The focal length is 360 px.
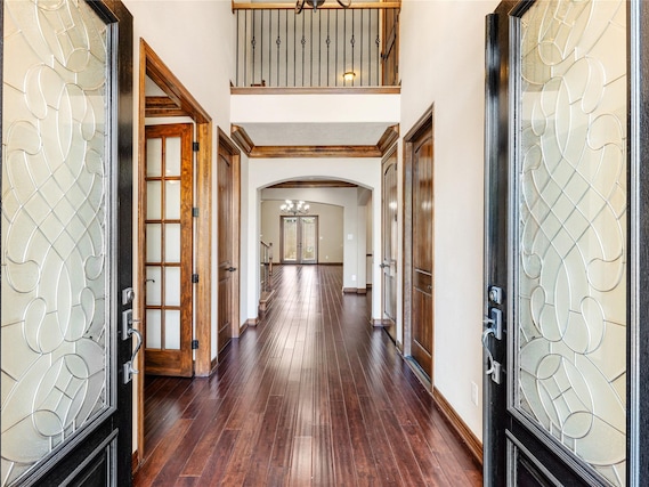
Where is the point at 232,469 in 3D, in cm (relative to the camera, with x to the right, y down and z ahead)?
(-53, 128, 200)

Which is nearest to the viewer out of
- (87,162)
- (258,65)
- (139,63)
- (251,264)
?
(87,162)

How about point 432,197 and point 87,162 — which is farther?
point 432,197

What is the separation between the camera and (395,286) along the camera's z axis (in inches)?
177

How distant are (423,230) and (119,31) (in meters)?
2.82

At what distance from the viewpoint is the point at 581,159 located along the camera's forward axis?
1177mm

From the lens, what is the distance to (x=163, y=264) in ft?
10.9

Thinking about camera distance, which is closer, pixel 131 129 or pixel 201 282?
pixel 131 129

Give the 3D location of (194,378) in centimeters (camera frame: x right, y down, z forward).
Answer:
(-122, 126, 331)

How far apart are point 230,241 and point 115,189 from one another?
3.15 m

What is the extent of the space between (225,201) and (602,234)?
3.67 meters

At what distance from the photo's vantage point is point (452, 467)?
6.84 ft

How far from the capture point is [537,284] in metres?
1.36

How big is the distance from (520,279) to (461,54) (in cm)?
172

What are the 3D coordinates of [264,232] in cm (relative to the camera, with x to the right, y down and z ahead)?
(-279, -52, 1628)

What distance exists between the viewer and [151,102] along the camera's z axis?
3.12m

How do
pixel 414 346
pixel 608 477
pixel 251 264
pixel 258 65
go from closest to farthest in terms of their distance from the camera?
pixel 608 477 → pixel 414 346 → pixel 251 264 → pixel 258 65

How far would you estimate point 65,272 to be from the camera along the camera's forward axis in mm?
1208

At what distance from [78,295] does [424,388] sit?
9.20 ft

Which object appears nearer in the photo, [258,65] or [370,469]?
[370,469]

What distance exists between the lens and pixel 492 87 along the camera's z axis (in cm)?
152

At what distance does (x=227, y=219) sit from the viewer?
170 inches

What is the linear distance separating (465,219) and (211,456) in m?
2.15
